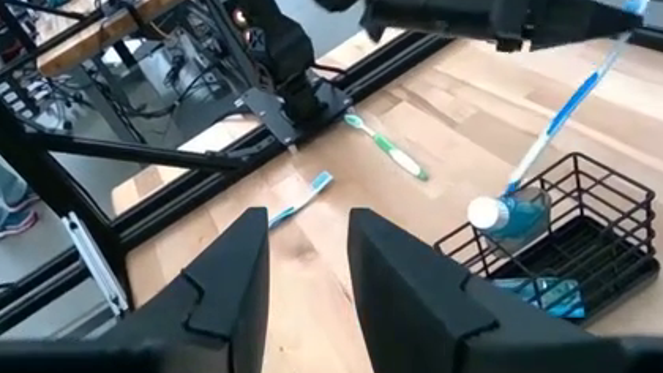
<question>Could you estimate how far point (131, 52) is from the camera? Report lengths in cm.</question>
<answer>About 317.3 cm</answer>
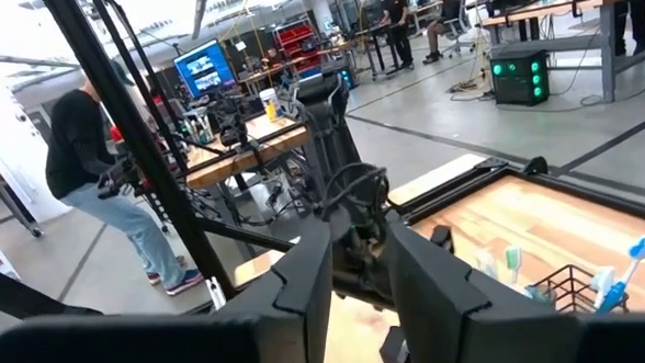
<question>Could you estimate how far point (552, 203) is from the camera? Report lengths in cm.</question>
<answer>About 72.4 cm</answer>
